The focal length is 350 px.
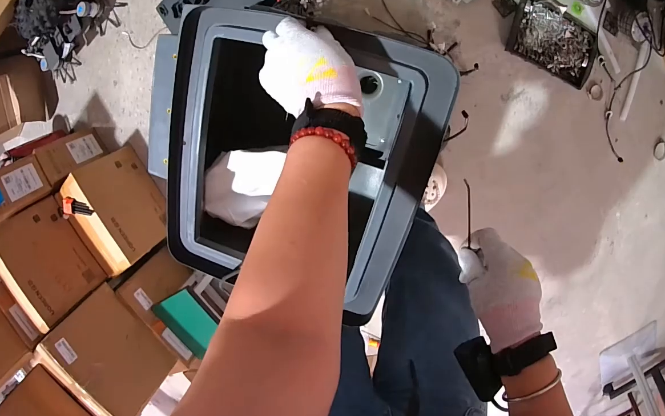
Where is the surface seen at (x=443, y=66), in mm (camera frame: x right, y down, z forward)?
(123, -156, 351)

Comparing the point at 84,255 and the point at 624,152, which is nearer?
the point at 624,152

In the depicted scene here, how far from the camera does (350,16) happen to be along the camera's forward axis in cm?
85.6

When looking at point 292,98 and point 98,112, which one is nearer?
point 292,98

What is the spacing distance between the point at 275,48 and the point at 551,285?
3.836 ft

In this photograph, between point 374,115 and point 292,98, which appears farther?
point 374,115

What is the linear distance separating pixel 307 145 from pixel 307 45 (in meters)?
0.104

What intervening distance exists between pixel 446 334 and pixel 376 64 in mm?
408

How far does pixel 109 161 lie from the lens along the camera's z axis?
1.089 metres

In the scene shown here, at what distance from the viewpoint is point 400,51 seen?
1.157 ft

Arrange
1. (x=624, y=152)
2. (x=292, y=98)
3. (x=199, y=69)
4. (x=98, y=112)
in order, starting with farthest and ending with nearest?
(x=98, y=112) > (x=624, y=152) > (x=199, y=69) > (x=292, y=98)

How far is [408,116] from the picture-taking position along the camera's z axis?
378 mm

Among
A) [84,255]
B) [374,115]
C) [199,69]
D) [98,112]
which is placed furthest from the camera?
[98,112]

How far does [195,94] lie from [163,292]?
3.182 ft

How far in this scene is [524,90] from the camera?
82.4 centimetres

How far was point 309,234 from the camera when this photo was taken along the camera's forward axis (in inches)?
9.68

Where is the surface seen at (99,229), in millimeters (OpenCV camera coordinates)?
(-755, 72, 955)

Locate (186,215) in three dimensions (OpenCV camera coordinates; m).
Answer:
(-0.224, 0.011, 0.507)

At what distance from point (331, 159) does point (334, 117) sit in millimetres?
46

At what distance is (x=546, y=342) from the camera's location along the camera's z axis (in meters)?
0.289

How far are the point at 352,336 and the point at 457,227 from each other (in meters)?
0.563

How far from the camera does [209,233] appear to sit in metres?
0.602

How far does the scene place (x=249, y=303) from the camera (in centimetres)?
22.2
